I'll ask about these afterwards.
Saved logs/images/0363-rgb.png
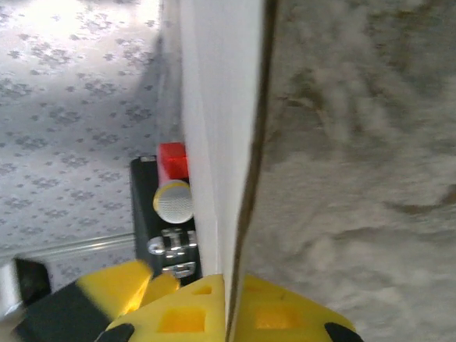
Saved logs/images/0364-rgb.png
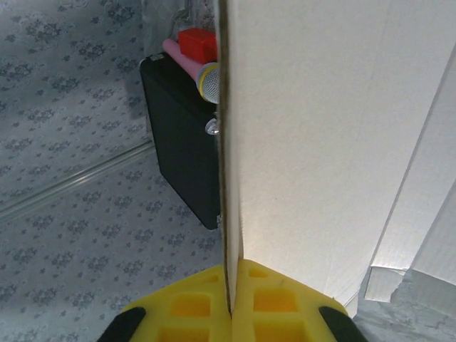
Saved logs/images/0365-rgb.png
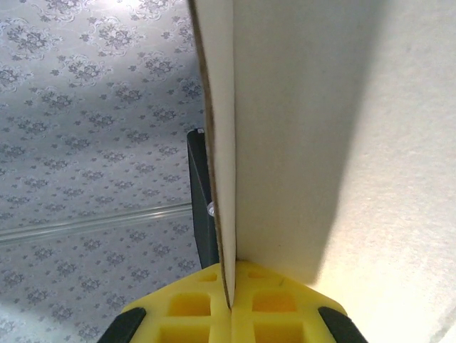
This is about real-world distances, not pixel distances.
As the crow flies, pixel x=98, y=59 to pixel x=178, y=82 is 14.7 centimetres.
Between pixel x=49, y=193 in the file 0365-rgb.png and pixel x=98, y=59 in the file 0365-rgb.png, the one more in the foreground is pixel x=98, y=59 in the file 0365-rgb.png.
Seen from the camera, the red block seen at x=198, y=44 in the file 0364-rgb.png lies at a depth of 35.6 centimetres.
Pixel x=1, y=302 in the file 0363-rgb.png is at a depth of 20.8 centimetres.
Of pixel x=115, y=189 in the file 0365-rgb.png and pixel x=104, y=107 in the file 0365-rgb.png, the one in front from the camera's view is pixel x=104, y=107 in the file 0365-rgb.png.
